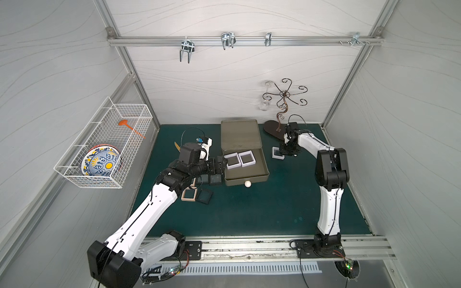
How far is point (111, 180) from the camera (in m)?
0.561
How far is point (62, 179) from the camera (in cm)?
54.0
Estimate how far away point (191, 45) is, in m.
0.810
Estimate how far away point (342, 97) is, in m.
1.066
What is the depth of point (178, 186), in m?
0.504
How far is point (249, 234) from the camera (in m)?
0.812
